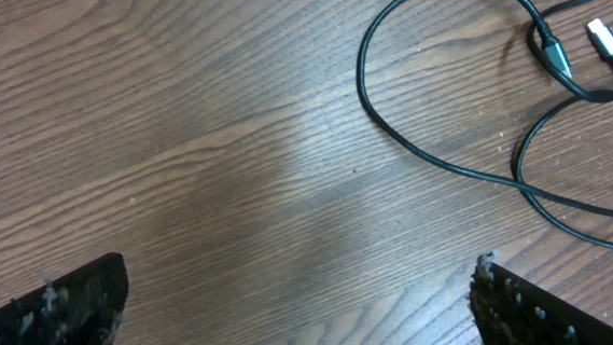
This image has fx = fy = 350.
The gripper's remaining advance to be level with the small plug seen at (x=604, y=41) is 7.5in.
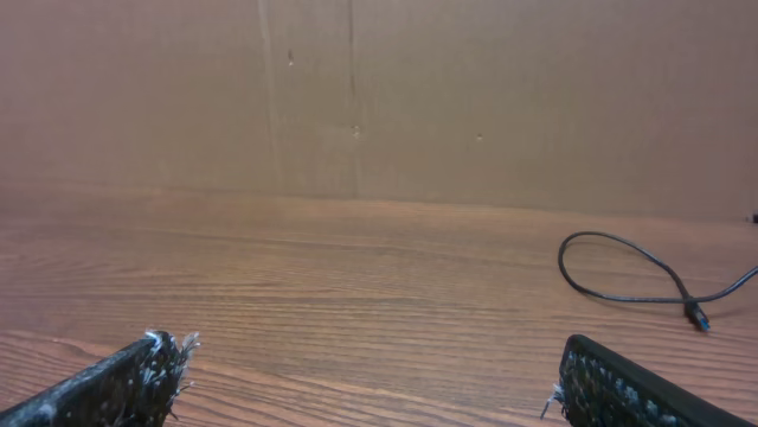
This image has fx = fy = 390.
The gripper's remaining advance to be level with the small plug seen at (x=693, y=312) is 8.7in.
